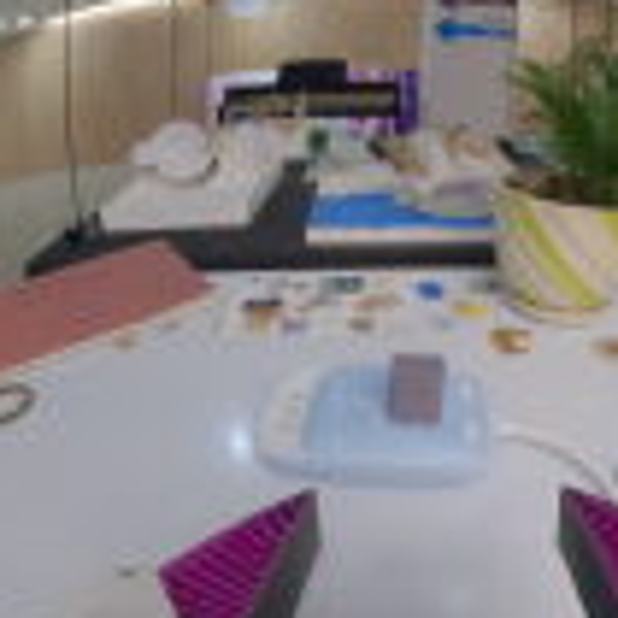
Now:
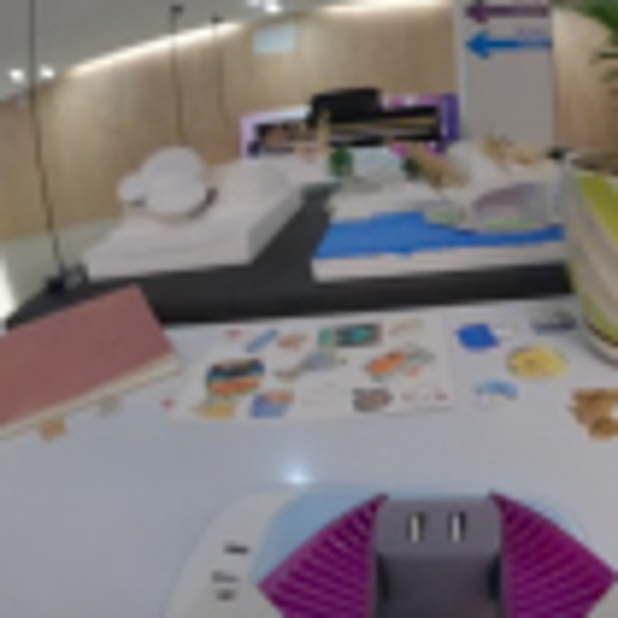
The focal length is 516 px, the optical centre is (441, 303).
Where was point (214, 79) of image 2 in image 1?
[186, 38]
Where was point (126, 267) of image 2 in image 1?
[142, 222]
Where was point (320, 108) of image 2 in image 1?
[292, 79]
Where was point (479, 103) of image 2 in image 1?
[441, 87]
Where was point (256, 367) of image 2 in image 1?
[278, 303]
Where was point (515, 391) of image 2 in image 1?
[455, 325]
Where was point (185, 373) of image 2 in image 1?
[225, 305]
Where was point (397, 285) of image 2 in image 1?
[371, 251]
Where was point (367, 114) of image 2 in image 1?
[334, 86]
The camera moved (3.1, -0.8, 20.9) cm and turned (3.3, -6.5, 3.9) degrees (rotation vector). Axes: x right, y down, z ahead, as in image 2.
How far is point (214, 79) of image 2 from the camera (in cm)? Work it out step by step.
Same point in image 1: (186, 38)
Lens distortion: too large to triangulate
Estimated depth ≈ 497.9 cm
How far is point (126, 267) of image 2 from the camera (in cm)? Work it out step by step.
Same point in image 1: (142, 222)
Lens distortion: too large to triangulate
Estimated depth ≈ 77.8 cm
